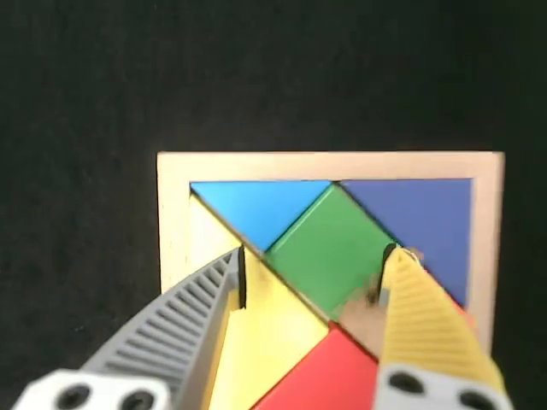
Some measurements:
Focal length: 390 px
<question>Let me check the distance from the light blue triangle at (261,205) to the green square at (329,248).
1) 2.2 inches
2) 1.2 inches
3) 0.6 inches</question>
<answer>2)</answer>
<question>Along the viewing direction, how far away is the light blue triangle at (261,205)?
1) 3.0 inches
2) 9.7 inches
3) 5.4 inches</question>
<answer>3)</answer>
<question>How far from the camera would you say the green square at (329,248) is?
1) 5.5 inches
2) 2.7 inches</question>
<answer>1)</answer>
<question>distance from the spot at pixel (190,157) to the spot at pixel (139,296)?
1) 1.4 inches
2) 2.1 inches
3) 1.0 inches</question>
<answer>2)</answer>
<question>For this image, is the spot at pixel (190,157) less than 3 inches away from the camera?
1) No
2) Yes</question>
<answer>1)</answer>
<question>depth of the spot at pixel (321,376)
1) 5.7 inches
2) 3.4 inches
3) 9.6 inches</question>
<answer>1)</answer>
